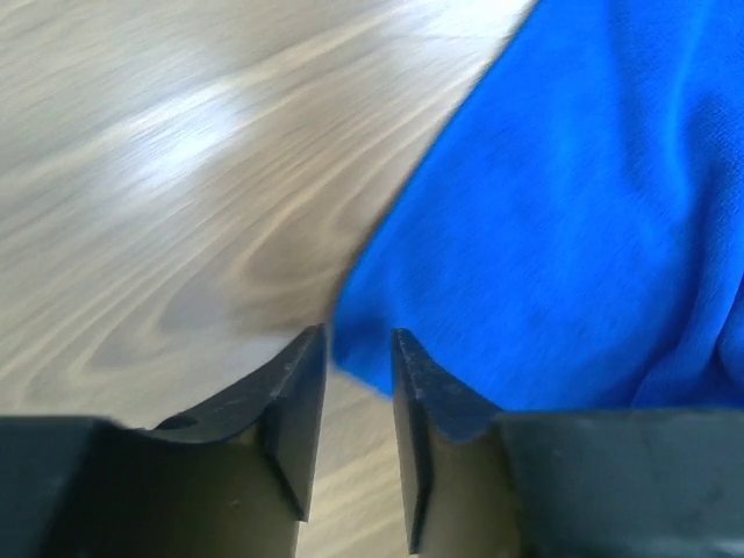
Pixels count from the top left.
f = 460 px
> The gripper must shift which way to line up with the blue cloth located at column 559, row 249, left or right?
right
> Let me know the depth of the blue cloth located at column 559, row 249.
~16.3 centimeters
